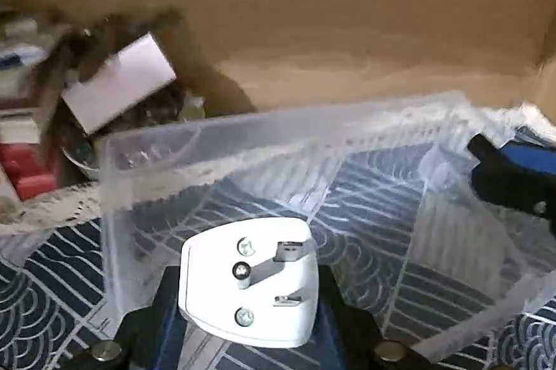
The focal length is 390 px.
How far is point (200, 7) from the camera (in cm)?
27.4
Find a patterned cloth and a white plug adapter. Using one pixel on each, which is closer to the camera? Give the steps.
Patterned cloth: at (46, 309), depth ~ 19.3 cm
White plug adapter: at (249, 289), depth ~ 10.3 cm
Comparison: 10.3 < 19.3
Closer: white plug adapter
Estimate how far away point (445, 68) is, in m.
0.355
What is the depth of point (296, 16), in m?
0.295
